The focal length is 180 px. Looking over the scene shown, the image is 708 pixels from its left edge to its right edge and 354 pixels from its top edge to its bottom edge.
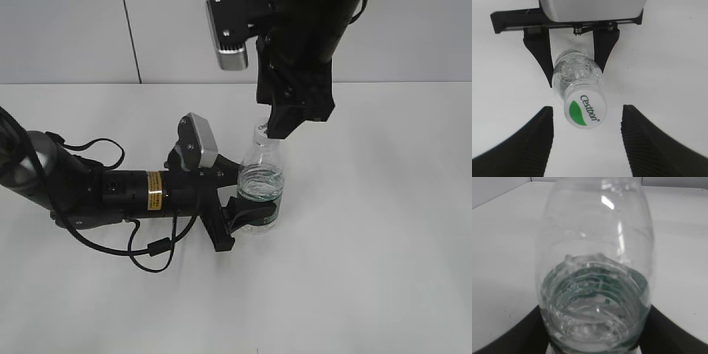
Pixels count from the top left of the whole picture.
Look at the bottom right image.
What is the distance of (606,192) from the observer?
501mm

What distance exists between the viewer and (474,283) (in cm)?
23.9

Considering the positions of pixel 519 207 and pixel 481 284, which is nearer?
pixel 481 284

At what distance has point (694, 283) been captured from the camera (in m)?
0.228

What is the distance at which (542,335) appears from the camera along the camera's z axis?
0.098 m

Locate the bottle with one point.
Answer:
[595, 280]

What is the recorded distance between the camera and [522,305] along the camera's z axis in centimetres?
20.8

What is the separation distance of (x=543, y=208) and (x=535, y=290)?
29.3 centimetres

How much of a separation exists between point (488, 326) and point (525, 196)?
446mm

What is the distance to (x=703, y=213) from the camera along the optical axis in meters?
0.401

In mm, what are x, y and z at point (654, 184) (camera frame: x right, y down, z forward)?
(215, -249, 610)

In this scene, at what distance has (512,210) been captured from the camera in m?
0.455

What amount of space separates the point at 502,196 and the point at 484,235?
0.829 ft

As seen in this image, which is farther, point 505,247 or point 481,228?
point 481,228

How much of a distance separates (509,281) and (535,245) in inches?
3.61

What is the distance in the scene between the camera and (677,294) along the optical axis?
214 mm

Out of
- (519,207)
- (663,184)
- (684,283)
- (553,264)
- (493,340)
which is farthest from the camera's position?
(663,184)

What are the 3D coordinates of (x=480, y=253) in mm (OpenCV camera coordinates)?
(-178, -10, 298)
